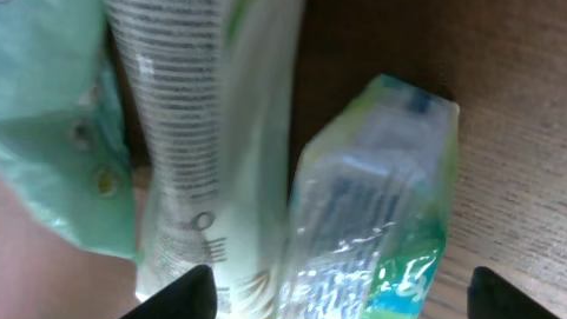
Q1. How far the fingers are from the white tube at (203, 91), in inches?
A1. I'd put it at 2.2 inches.

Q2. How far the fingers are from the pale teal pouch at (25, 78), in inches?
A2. I'd put it at 3.9 inches.

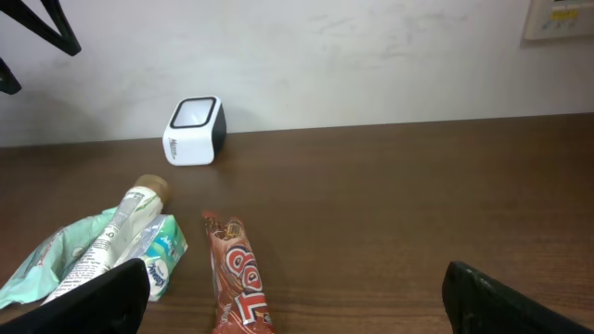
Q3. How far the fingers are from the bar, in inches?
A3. I'd put it at 8.0 inches.

